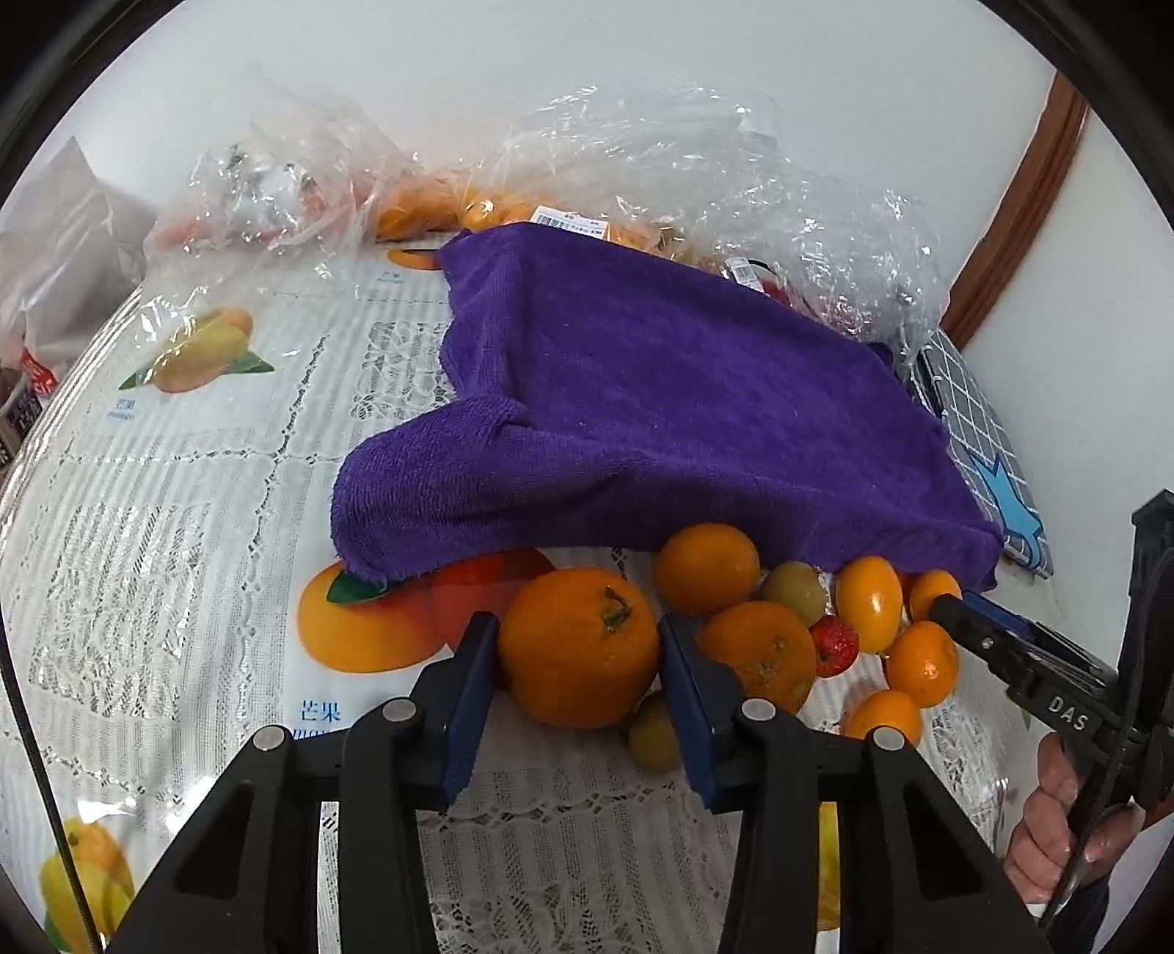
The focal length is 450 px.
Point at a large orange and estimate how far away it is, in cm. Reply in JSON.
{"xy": [577, 643], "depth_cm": 9.9}
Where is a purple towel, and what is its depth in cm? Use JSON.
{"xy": [637, 395], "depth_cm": 21.4}
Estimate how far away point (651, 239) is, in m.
0.315
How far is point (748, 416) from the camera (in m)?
0.237
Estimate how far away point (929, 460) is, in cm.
26.9
